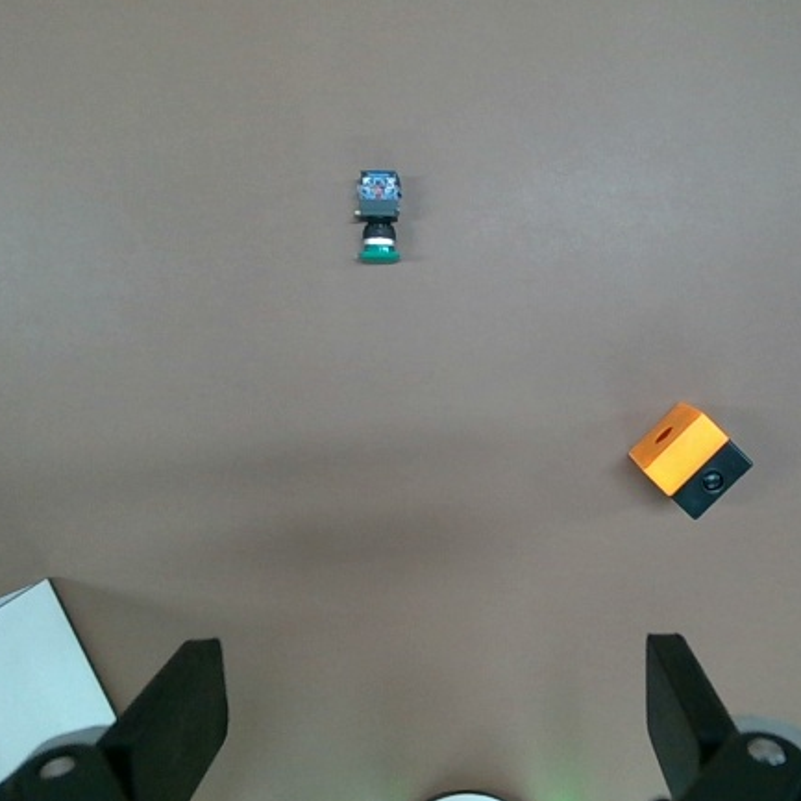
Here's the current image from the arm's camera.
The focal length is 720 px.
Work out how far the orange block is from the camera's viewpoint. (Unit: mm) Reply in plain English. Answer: Roughly 613 mm from the viewpoint.
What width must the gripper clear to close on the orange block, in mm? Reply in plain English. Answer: Looks like 71 mm.
